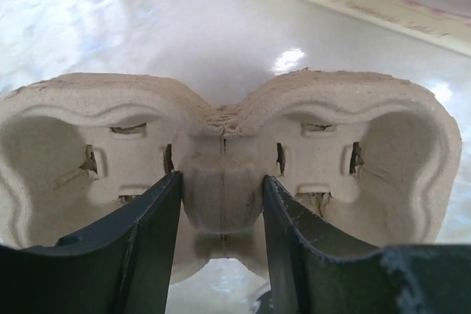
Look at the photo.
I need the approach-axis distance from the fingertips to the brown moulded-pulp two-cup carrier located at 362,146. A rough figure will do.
Looks like 3 centimetres.

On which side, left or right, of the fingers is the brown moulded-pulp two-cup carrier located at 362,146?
Right!

